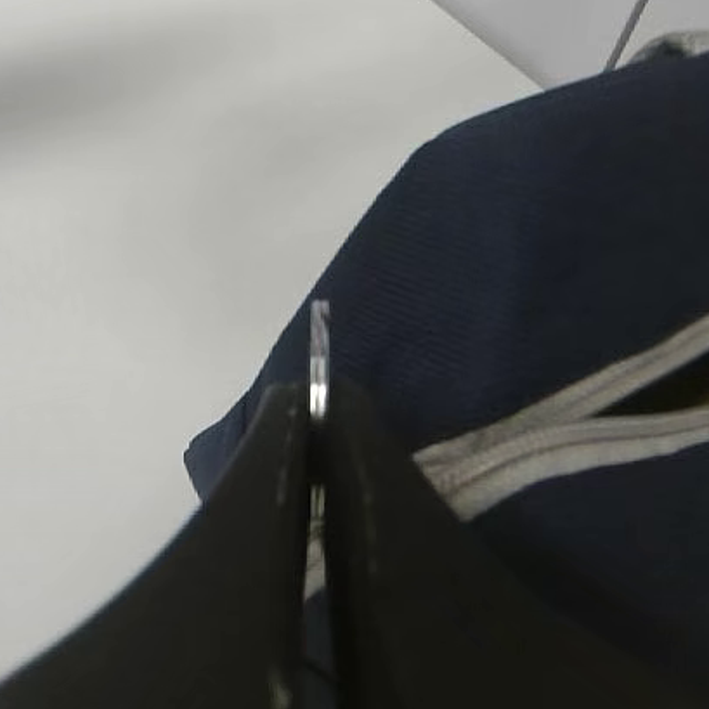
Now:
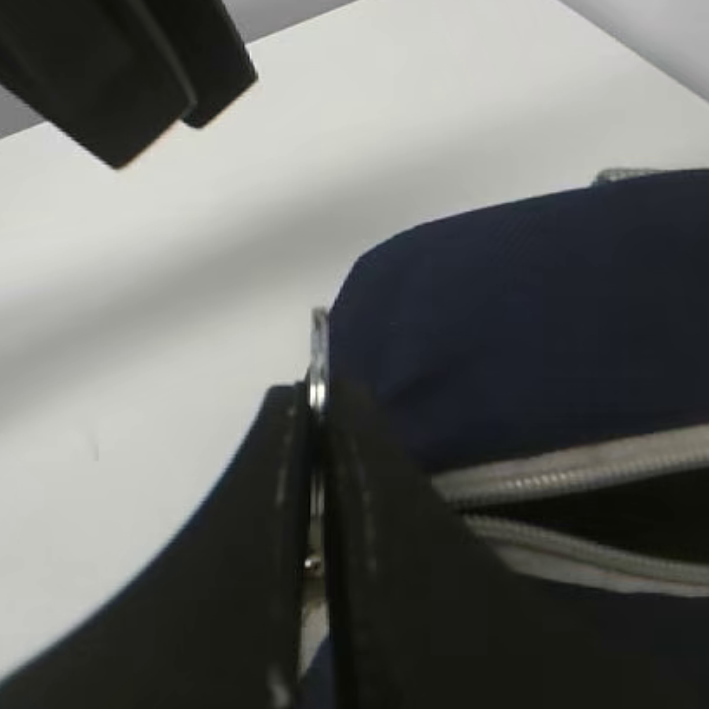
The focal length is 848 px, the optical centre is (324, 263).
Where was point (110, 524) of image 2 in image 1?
out of view
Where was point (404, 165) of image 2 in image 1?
[168, 42]
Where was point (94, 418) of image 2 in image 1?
out of view
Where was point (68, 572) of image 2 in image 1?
out of view
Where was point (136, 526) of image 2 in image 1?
out of view
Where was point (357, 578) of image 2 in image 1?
on the gripper
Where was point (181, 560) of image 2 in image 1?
on the gripper
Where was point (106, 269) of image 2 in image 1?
out of view
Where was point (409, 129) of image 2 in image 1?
[169, 6]
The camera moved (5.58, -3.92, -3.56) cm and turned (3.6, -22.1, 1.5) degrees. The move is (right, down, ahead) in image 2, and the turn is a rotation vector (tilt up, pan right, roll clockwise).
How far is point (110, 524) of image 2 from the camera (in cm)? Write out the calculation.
In image 1: out of view, so can't triangulate
Depth ≈ 42.0 cm
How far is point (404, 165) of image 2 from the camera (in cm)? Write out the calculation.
In image 1: (168, 42)
Lens distortion: small
With the camera's turn undone = (168, 42) rotated by (-3.6, 22.1, -1.5) degrees = (494, 98)
Parallax in x = 494 - 404 = 90 px
Pixels from centre = 494 - 324 = 170 px
Depth = (focal length * move right - pixels from centre * move ahead) / parallax = (848 * 5.58 - 170 * (-3.56)) / 90 = (4731.84 - (-605.2)) / 90 = 5337.04 / 90 = 59.3 cm
